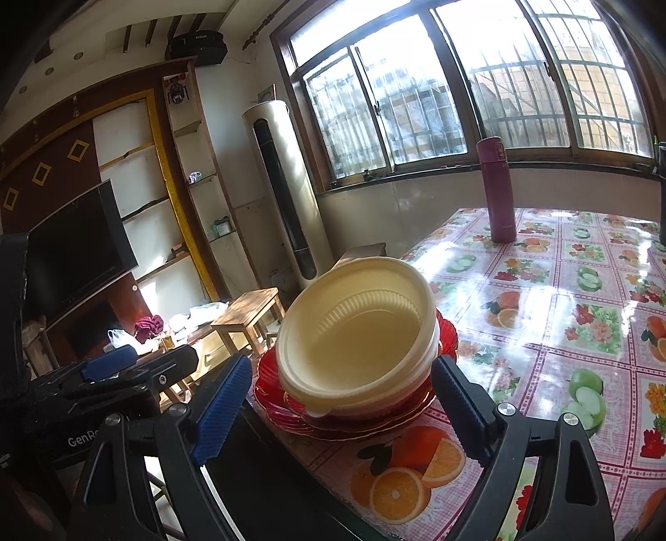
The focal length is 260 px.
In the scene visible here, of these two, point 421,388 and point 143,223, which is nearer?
point 421,388

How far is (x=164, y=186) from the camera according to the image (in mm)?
1492

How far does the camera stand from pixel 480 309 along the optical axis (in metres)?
0.308

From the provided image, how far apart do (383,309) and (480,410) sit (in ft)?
0.601

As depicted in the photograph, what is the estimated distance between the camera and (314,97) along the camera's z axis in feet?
5.873

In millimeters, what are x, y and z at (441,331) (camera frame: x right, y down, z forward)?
(100, 44, 233)

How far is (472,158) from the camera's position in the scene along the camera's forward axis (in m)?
1.245

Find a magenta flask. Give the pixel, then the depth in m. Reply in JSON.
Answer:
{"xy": [497, 192], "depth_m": 0.427}

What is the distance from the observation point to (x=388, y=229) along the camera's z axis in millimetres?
1813

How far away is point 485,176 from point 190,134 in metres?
2.058

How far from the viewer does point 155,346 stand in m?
1.313

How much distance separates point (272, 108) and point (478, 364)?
205.2 cm

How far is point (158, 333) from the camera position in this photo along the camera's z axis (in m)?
1.498

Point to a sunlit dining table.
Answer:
(583, 291)

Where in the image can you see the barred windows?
(416, 104)

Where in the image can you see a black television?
(79, 246)

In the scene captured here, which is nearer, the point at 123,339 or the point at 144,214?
the point at 123,339

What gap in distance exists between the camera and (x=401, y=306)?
0.779 feet

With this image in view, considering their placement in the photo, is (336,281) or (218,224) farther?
(218,224)

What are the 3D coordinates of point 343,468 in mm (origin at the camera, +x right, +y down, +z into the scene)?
(4, 149, 172)

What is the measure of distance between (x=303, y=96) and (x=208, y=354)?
2.192 m
